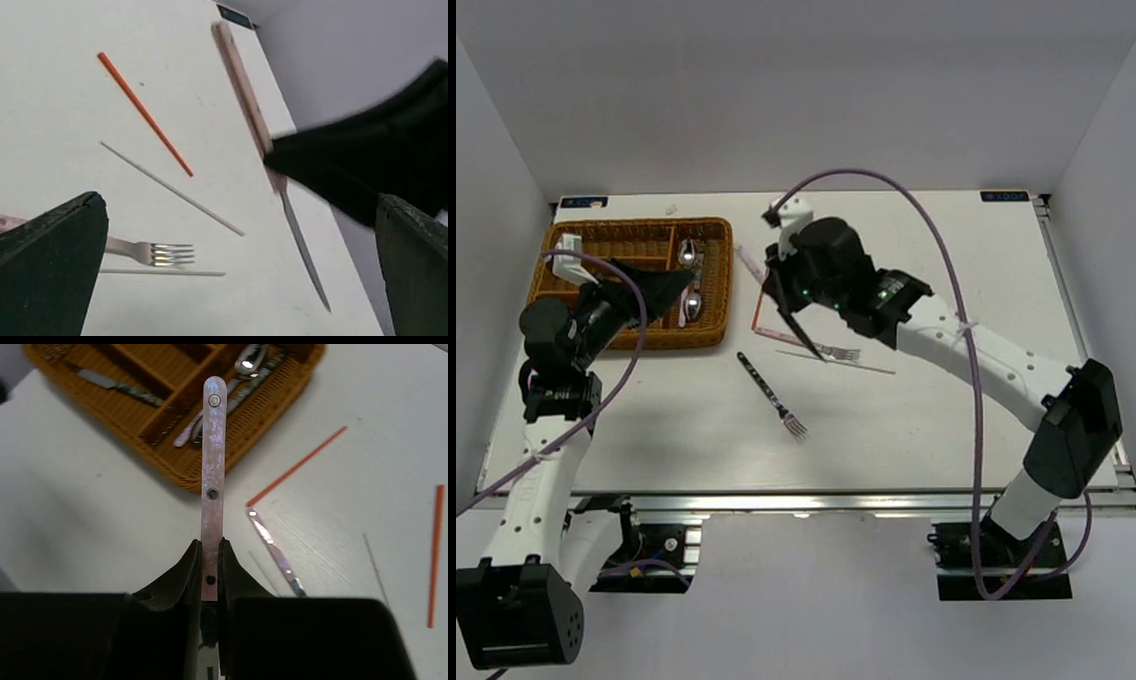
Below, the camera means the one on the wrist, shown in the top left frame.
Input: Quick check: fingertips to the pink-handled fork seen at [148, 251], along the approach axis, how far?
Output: About 15.6 cm
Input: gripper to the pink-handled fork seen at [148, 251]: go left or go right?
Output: Left
